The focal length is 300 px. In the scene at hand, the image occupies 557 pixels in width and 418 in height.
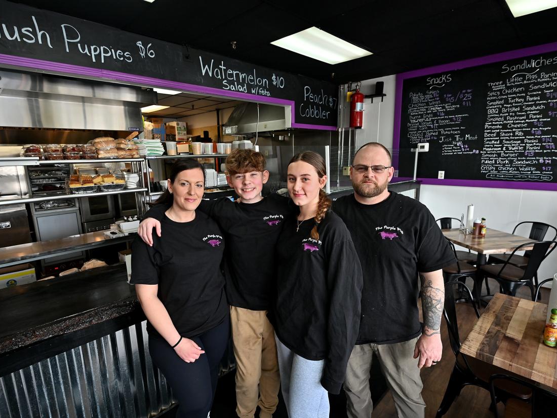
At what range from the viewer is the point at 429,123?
4.64 meters

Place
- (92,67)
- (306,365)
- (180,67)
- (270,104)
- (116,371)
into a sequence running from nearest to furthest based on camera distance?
(306,365), (116,371), (92,67), (180,67), (270,104)

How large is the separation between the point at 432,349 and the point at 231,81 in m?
3.46

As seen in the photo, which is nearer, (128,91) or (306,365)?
(306,365)

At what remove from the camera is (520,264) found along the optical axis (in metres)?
3.34

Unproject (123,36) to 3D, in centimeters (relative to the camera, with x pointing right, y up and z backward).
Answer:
(-147, 163, -281)

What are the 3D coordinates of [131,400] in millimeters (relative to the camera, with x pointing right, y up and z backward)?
(-859, -1116, -1734)

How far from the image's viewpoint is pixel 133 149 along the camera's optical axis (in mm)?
3067

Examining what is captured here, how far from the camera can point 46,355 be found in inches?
51.1

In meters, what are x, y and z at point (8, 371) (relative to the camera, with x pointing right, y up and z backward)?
(-1.10, -0.66, -1.21)

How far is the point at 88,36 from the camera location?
260cm

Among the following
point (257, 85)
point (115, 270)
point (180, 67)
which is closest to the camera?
point (115, 270)

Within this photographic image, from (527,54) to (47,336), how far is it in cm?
538

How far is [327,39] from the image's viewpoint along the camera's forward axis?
344 centimetres

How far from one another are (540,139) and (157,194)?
484 cm

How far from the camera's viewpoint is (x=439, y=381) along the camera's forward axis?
2.28 metres

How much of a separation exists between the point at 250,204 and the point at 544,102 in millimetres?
4297

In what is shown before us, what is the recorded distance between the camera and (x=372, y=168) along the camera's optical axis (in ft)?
5.08

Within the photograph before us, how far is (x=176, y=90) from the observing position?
3312mm

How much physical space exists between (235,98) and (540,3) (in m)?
3.24

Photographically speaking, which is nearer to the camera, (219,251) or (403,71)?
(219,251)

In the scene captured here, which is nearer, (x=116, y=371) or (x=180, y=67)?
(x=116, y=371)

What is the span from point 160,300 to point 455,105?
15.6 feet
